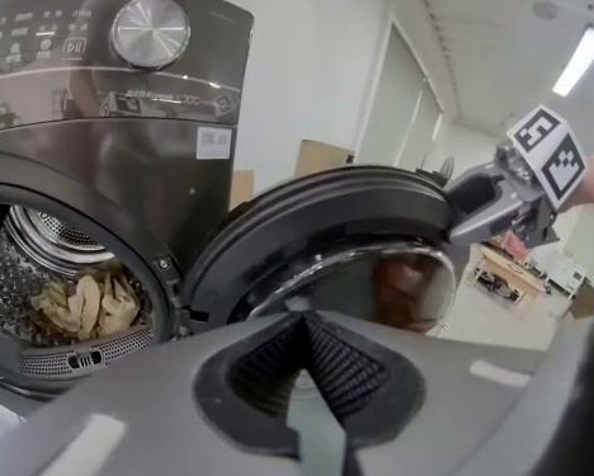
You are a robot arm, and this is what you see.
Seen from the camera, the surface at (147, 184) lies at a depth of 0.15 m.
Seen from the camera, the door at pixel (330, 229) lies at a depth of 0.16 m.
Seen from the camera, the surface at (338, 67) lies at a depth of 0.98 m.
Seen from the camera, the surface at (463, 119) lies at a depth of 3.32 m.
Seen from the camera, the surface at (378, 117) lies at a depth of 1.77 m.
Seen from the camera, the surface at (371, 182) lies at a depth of 0.16 m.
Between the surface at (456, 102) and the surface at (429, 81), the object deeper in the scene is the surface at (456, 102).
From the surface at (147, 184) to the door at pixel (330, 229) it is 0.18 m.
